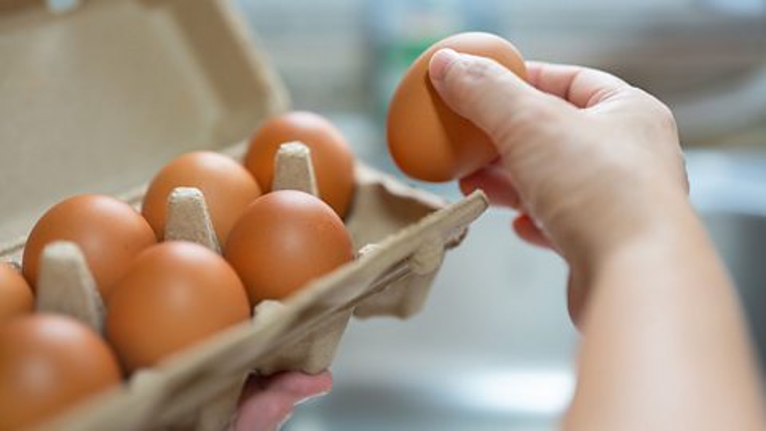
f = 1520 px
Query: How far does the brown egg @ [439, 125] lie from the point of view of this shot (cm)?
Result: 54.8 cm.
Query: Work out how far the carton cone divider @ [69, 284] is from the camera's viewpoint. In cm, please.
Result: 46.8 cm.
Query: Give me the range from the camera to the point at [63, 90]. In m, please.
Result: 0.613 m.
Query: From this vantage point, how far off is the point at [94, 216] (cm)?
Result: 50.9 cm.
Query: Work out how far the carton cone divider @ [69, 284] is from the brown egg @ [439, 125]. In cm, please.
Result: 15.2 cm.
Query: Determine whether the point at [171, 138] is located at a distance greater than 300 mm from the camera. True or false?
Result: True.
